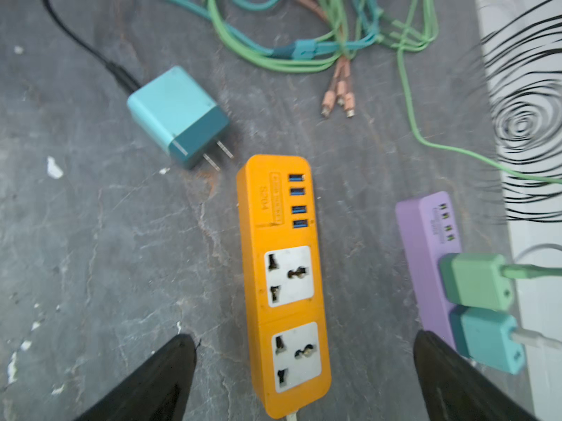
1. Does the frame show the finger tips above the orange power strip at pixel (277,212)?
No.
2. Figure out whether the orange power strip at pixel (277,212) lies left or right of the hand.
Left.
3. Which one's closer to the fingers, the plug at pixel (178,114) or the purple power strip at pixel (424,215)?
The plug.
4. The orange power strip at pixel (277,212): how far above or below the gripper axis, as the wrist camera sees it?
0.4 inches up.
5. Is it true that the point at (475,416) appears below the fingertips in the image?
Yes.
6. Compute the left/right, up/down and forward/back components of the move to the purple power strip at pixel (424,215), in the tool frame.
4.8 inches right, 0.9 inches down, 5.5 inches forward.
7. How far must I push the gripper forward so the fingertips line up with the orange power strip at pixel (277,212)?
3.3 inches.
